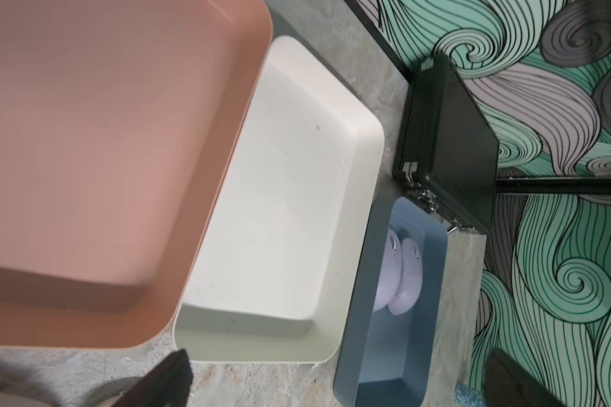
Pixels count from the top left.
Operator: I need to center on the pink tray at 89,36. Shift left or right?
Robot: From what I can see, left.
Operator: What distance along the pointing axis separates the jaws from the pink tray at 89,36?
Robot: I'd say 16.8 cm.
